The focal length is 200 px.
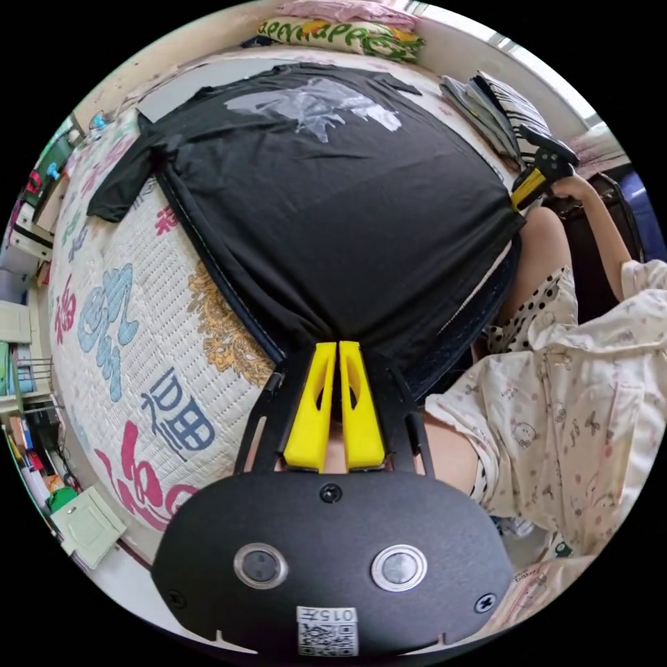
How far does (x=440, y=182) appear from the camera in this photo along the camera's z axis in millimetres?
291

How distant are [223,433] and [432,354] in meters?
0.372

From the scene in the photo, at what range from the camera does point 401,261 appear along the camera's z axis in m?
0.281

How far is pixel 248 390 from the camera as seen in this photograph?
254 millimetres

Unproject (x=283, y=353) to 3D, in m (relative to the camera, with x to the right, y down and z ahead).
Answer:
(-0.073, 0.018, 0.261)

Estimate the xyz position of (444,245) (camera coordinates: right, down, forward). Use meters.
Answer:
(0.184, -0.164, 0.285)

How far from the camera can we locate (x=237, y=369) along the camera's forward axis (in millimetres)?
255

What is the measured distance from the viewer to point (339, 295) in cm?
27.3

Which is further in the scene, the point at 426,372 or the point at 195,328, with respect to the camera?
the point at 426,372

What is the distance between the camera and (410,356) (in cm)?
30.6

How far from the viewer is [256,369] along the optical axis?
0.850 ft

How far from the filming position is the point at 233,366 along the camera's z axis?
25.6cm

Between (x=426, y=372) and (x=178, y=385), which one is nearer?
(x=178, y=385)

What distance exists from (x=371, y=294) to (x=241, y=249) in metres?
0.205

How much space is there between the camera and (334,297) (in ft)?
0.892

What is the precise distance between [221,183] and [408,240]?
13.58 inches

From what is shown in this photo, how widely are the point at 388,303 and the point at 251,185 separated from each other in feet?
1.002

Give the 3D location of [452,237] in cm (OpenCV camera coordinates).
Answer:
(20.8, -18.6, 28.8)

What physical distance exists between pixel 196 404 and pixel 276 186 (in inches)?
14.55
